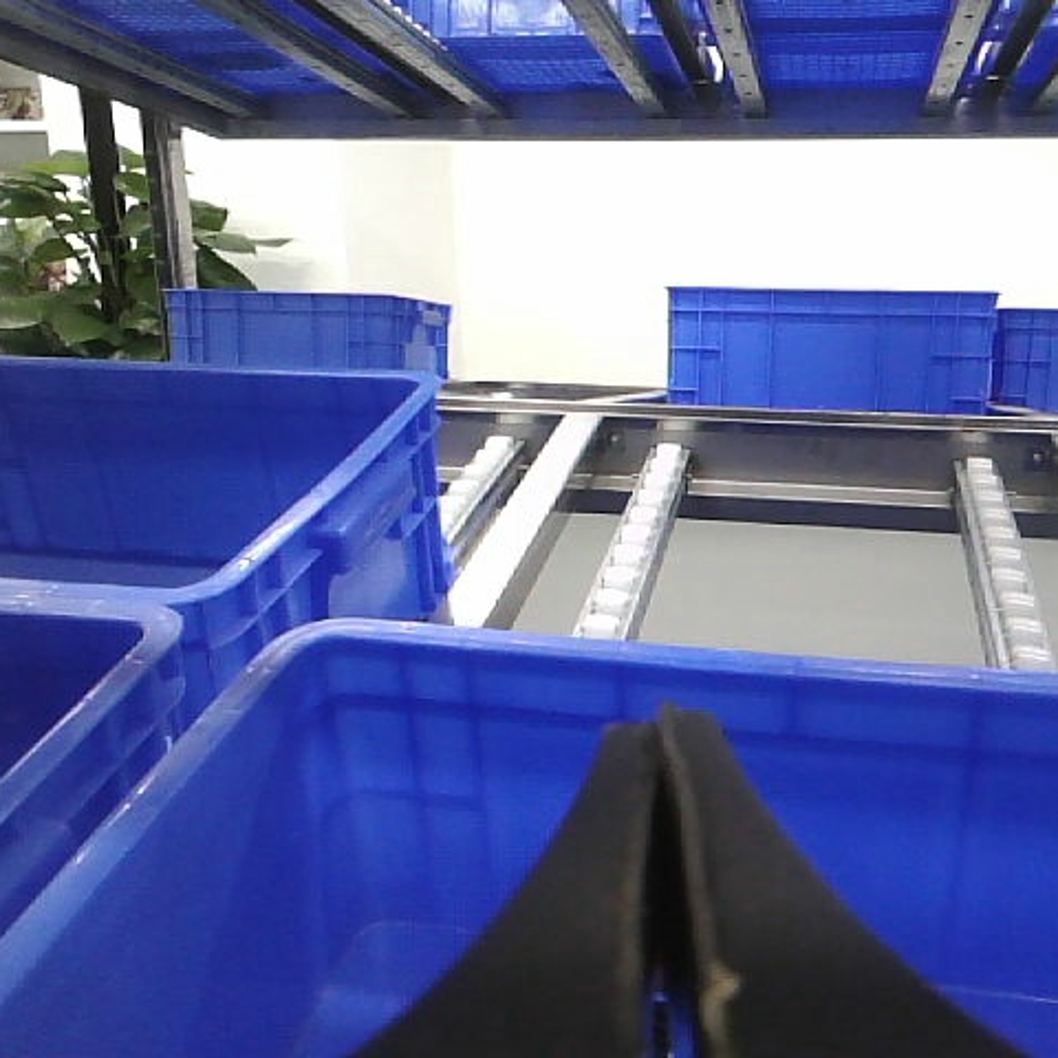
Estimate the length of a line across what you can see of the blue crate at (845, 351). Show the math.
Actual span: about 38.5 cm
Edges: (671, 345), (991, 354)
Span in pixels = sqrt((991 - 671)^2 + (354 - 345)^2) = 320 px
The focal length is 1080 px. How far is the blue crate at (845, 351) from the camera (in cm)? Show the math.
Distance = focal length * actual span / span in pixels = 1080 * 38.5 / 320 = 129.9 cm
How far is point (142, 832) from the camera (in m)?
0.342
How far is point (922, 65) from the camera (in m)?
1.571
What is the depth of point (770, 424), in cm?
101.8
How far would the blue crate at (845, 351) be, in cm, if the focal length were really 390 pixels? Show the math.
Distance = focal length * actual span / span in pixels = 390 * 38.5 / 320 = 46.9 cm
